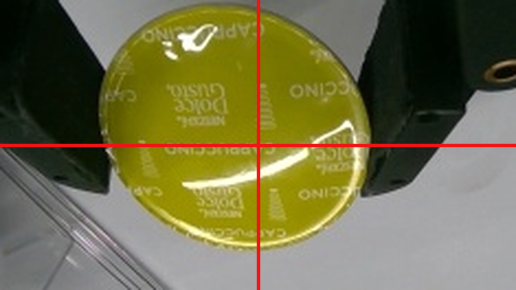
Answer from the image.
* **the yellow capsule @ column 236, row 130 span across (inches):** 2
